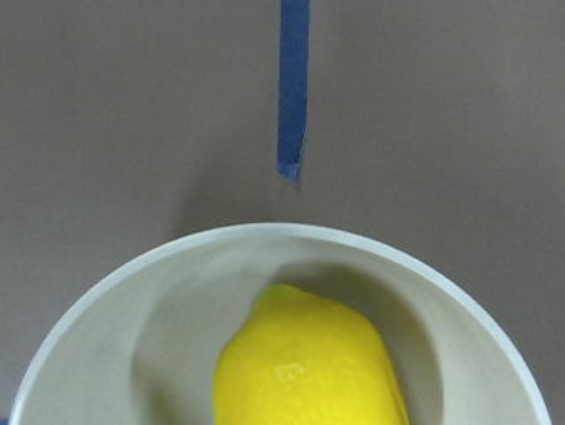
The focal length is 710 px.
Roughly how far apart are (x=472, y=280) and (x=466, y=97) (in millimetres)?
73

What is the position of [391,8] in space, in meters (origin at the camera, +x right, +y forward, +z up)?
(0.042, 0.272, 0.079)

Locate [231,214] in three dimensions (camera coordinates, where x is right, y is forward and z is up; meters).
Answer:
(-0.021, 0.288, -0.001)

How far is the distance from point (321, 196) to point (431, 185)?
4.4 cm

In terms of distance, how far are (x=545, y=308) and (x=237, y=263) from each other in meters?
0.126

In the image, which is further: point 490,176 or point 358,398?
point 490,176

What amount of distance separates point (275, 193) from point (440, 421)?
4.26 inches

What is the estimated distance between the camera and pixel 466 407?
0.254 m

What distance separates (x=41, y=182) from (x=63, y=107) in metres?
0.032

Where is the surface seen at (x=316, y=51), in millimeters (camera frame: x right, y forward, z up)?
(13, 276, 63)

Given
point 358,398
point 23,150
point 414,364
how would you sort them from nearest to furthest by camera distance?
point 358,398
point 414,364
point 23,150

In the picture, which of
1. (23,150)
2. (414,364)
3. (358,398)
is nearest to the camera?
(358,398)

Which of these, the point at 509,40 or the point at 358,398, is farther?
the point at 509,40

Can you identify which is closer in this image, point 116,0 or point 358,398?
point 358,398

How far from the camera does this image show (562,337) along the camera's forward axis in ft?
0.930

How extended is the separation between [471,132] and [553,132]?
0.032 m

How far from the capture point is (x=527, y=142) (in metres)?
0.275

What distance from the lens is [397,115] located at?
27.7cm

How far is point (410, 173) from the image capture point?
0.279 metres

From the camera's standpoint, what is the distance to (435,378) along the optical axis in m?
0.262

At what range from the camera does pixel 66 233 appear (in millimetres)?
294

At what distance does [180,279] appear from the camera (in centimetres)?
26.0

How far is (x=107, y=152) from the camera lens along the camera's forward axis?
28.8cm
